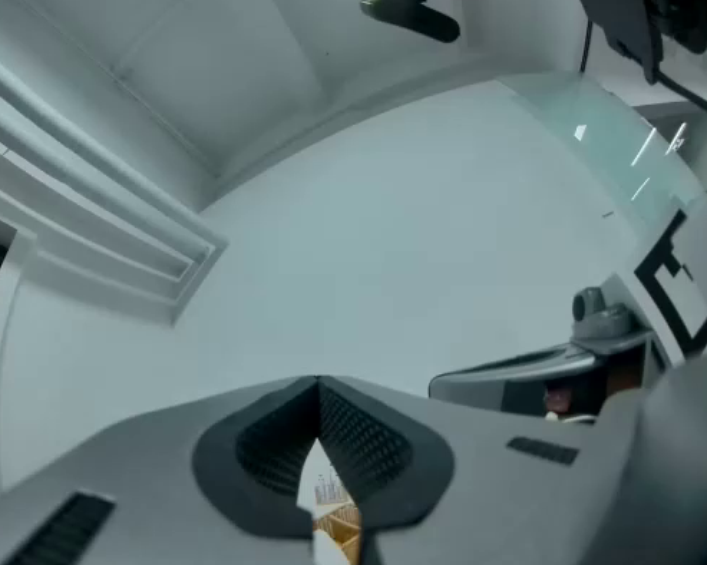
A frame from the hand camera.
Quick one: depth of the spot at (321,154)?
Somewhere near 42.9 inches.
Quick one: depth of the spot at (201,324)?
Somewhere near 36.0 inches.
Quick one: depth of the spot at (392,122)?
Somewhere near 40.9 inches.
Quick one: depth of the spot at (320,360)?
Somewhere near 29.0 inches.
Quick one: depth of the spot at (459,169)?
Somewhere near 33.1 inches.
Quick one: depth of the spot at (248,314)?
Somewhere near 34.2 inches.
